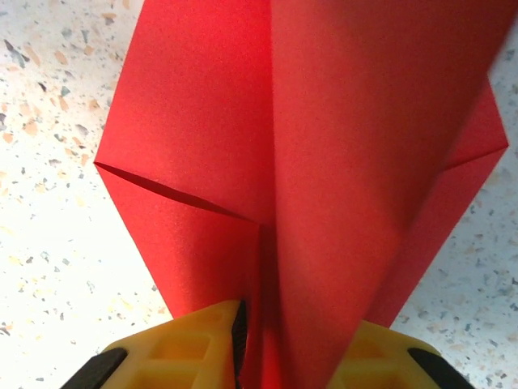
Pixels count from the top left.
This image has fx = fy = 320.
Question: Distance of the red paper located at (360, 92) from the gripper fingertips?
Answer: 2.6 inches

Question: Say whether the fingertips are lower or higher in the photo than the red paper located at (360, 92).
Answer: lower

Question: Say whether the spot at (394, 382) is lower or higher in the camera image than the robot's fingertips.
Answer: lower

